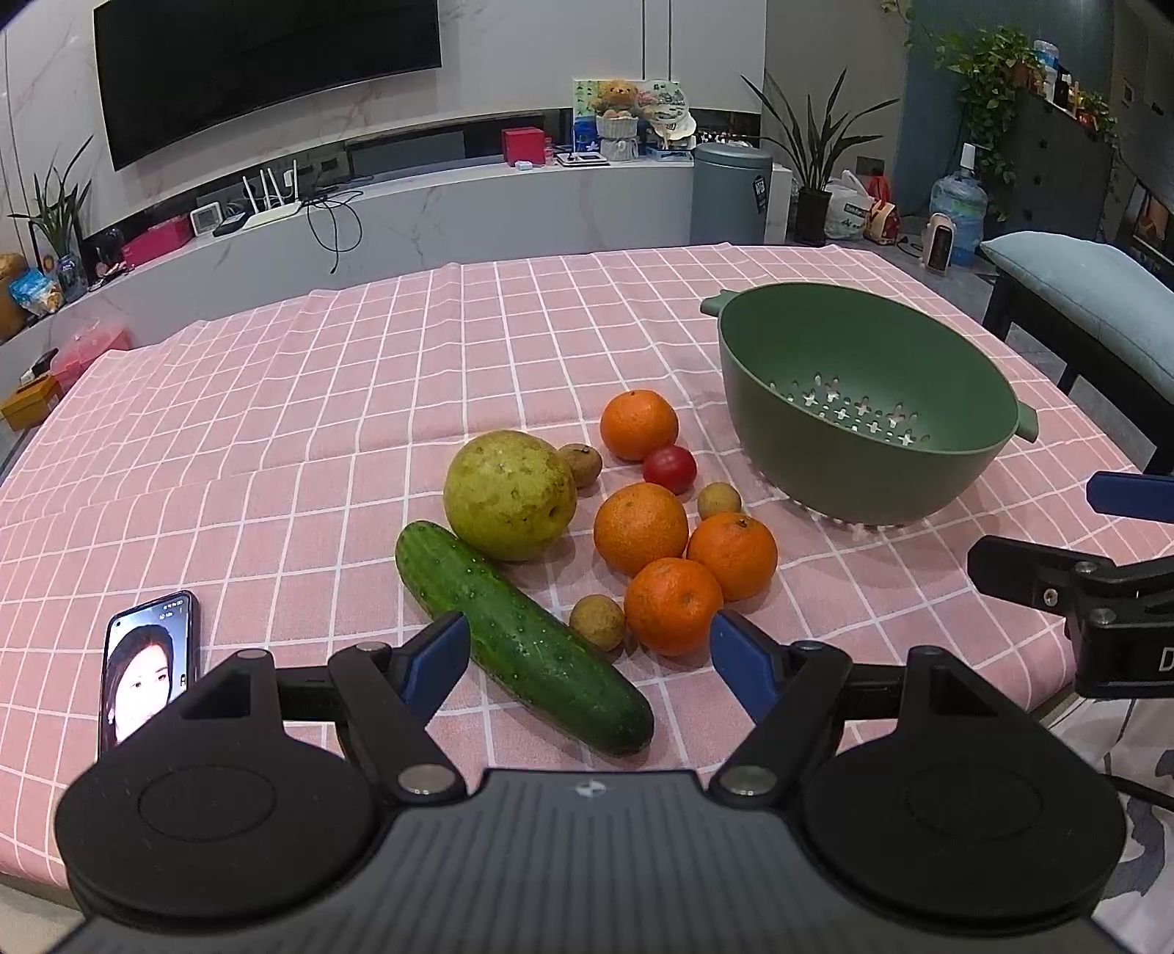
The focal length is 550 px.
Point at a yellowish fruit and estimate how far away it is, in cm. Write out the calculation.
Location: (511, 498)
Endpoints: (452, 463), (567, 526)
Apparent size = √((567 − 452)² + (526 − 463)²) = 131 px
Actual size ≈ 6.3 cm
Depth = focal length × actual size / apparent size = 550 × 6.3 / 131 = 26.5 cm
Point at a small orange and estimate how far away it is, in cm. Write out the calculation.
Location: (674, 597)
Endpoints: (650, 649), (691, 561)
Apparent size = √((691 − 650)² + (649 − 561)²) = 97 px
Actual size ≈ 4.2 cm
Depth = focal length × actual size / apparent size = 550 × 4.2 / 97 = 23.8 cm
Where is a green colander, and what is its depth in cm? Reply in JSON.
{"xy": [866, 409], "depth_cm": 37.5}
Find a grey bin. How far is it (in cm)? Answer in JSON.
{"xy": [731, 177], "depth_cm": 140.7}
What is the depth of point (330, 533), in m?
0.298
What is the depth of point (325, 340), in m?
0.481
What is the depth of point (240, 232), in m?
1.317
